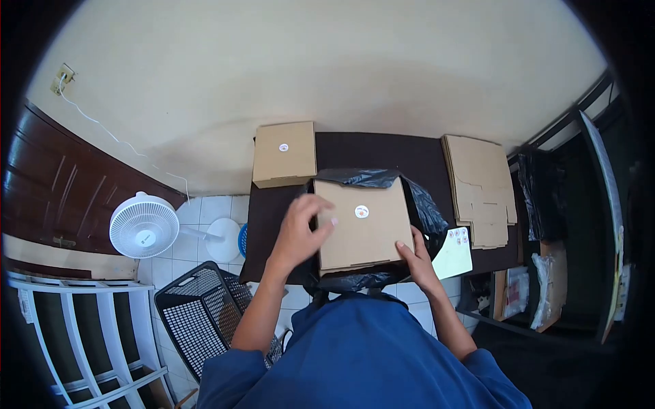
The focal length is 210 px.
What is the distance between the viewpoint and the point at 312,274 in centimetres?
48.0

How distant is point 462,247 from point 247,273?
75.0 centimetres

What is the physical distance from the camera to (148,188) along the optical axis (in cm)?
101.9

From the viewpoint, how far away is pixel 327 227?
374 millimetres

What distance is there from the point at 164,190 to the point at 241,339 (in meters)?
1.31

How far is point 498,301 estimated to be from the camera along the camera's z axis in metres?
0.79

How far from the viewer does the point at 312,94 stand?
0.67 meters

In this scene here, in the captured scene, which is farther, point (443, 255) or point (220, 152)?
point (220, 152)

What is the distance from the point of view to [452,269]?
62.2 cm

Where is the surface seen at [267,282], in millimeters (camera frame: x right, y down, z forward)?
(-98, 116, 348)

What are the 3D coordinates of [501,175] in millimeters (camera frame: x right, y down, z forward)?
(746, -173, 625)

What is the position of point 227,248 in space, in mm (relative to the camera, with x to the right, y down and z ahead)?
(-674, 227, 1369)

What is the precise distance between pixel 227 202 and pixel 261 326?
51.20 inches

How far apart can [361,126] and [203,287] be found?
95.8 centimetres

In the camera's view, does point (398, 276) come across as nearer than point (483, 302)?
Yes

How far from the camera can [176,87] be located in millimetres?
747

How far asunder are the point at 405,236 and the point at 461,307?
1201mm

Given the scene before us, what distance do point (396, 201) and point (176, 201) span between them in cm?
156.1

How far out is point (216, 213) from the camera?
1.41 meters

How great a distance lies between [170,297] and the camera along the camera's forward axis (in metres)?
0.68

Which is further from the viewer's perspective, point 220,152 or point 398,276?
point 220,152

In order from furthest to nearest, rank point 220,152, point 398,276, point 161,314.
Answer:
point 220,152 → point 161,314 → point 398,276

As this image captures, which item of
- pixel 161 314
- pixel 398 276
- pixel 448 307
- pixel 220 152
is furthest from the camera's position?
pixel 220 152
